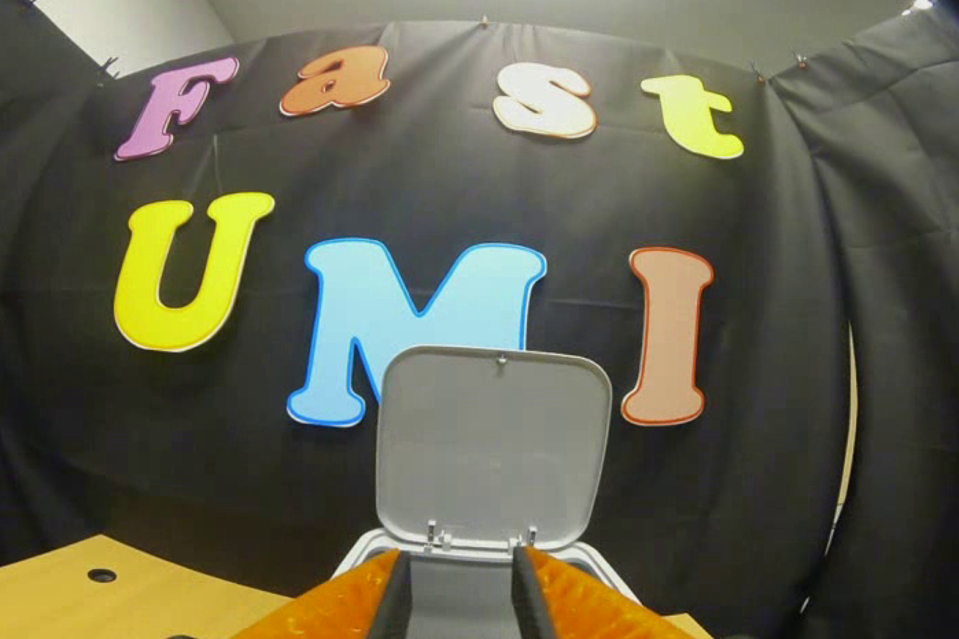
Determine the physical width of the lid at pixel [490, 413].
19.4 cm
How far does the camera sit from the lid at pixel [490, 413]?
35.6 cm
